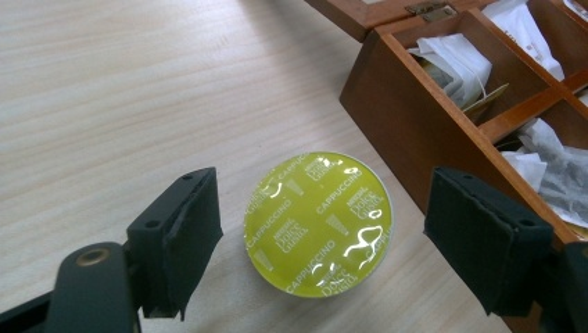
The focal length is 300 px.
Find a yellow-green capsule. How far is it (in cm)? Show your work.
Pixel: (318, 224)
Edge pixels: (244, 224), (391, 224)
Size in pixels = 391 - 244 = 147 px
Physical size ≈ 5.4 cm
Distance from the camera = focal length * physical size / size in pixels = 300 * 5.4 / 147 = 11.0 cm
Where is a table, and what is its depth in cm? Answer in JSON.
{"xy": [104, 104], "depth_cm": 15.0}
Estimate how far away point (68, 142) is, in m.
0.14
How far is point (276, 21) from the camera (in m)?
0.20
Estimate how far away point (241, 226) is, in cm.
13.5
